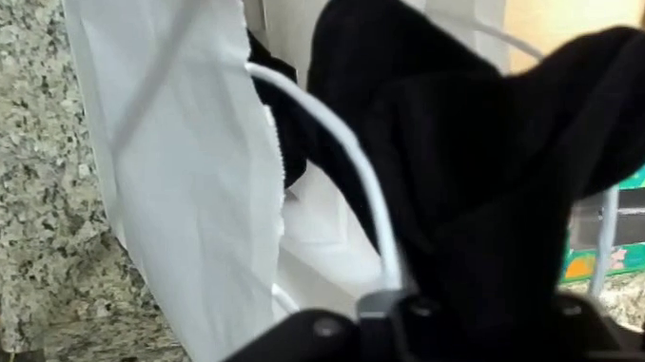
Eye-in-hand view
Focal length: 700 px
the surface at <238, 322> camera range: 10.5 inches
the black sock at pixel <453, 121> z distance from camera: 5.4 inches
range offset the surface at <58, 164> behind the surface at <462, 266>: 15.4 inches
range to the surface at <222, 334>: 11.2 inches
